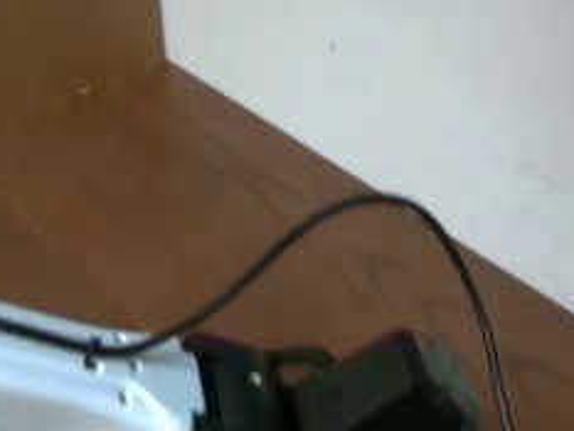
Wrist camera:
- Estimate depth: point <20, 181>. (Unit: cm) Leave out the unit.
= 101.4
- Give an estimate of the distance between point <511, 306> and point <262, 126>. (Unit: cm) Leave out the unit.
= 42.7
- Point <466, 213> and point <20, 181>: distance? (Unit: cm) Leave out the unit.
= 55.3
